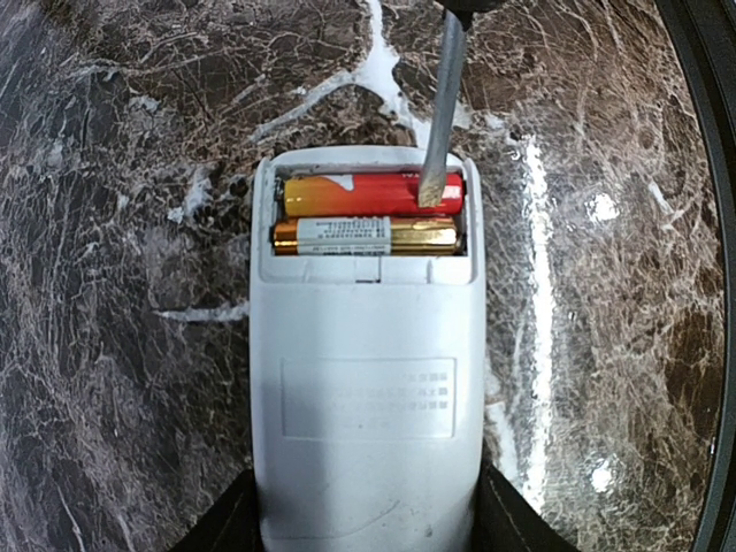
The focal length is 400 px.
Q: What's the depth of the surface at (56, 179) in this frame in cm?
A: 12.3 centimetres.
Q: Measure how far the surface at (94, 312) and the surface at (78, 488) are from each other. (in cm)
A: 7.2 centimetres.
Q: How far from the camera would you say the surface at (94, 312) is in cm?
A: 11.5 centimetres.
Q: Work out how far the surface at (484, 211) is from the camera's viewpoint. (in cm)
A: 10.1 centimetres.
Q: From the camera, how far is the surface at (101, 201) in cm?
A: 11.8 centimetres.
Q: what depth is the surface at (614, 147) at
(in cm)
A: 9.7 centimetres.
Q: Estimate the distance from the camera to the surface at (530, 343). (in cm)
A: 9.6 centimetres.
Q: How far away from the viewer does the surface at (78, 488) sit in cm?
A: 11.1 centimetres.
